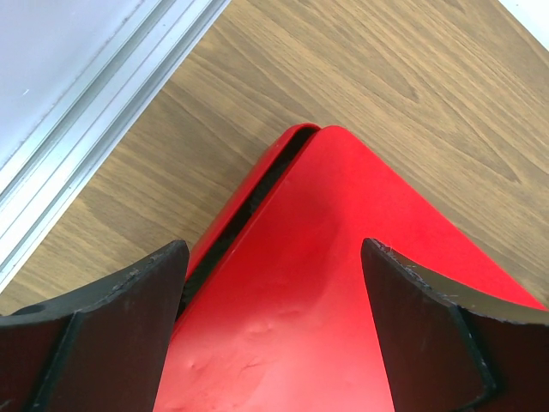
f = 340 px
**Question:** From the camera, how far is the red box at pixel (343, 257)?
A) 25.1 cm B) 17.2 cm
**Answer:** B

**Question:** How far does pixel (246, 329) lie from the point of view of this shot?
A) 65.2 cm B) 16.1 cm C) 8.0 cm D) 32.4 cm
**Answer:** B

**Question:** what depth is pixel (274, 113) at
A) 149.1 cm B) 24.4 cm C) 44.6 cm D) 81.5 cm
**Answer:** B

